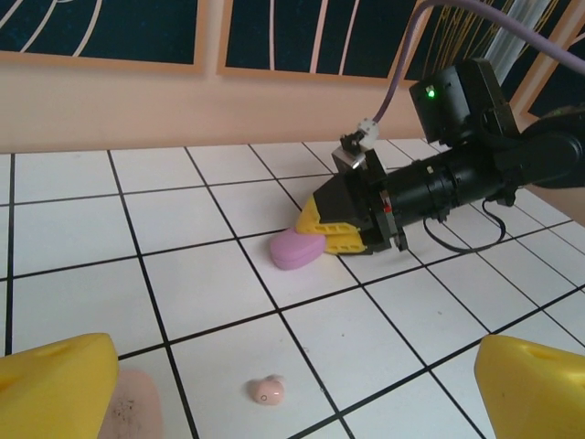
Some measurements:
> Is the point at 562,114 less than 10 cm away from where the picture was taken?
No
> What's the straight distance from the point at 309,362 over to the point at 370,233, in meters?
Around 0.144 m
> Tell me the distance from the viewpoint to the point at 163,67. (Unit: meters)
Around 0.444 m
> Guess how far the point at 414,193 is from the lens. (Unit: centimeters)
Around 33.4 cm
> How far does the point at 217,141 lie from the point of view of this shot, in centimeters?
Around 54.7 cm
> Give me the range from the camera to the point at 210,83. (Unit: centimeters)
Around 48.7 cm
